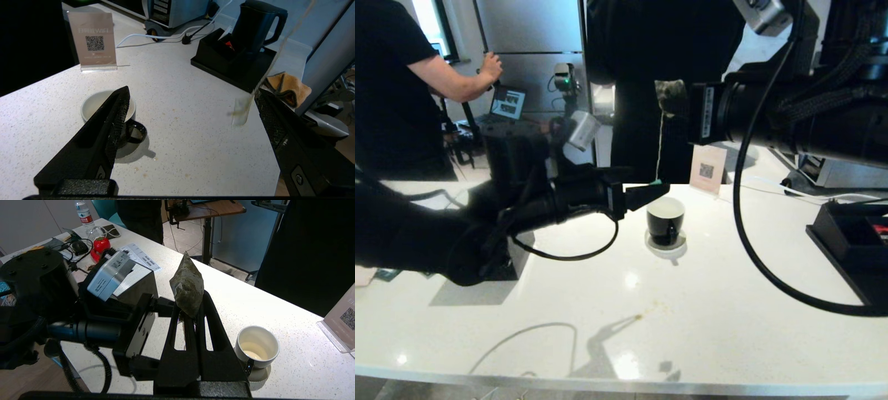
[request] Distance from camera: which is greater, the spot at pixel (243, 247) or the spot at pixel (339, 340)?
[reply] the spot at pixel (243, 247)
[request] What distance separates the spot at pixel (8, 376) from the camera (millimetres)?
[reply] 1423 mm
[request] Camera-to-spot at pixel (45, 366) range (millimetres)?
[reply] 1443 mm
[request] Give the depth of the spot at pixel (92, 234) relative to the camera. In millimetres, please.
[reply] 1046 mm
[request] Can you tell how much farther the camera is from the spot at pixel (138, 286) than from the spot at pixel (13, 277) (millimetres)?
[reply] 331 mm
